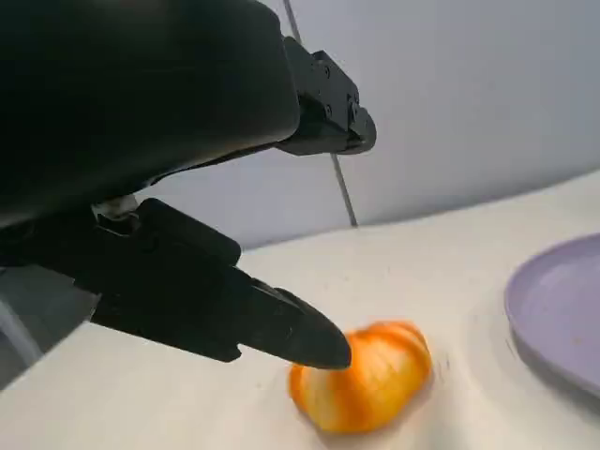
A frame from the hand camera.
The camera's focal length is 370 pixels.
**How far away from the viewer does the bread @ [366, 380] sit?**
around 23.6 cm

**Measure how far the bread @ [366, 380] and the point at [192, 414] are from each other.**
around 17.2 cm

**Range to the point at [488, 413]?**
around 23.4 cm

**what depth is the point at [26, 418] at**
around 39.2 cm

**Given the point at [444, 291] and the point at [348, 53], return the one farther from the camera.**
the point at [348, 53]

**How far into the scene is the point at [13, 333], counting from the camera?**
around 103.7 cm

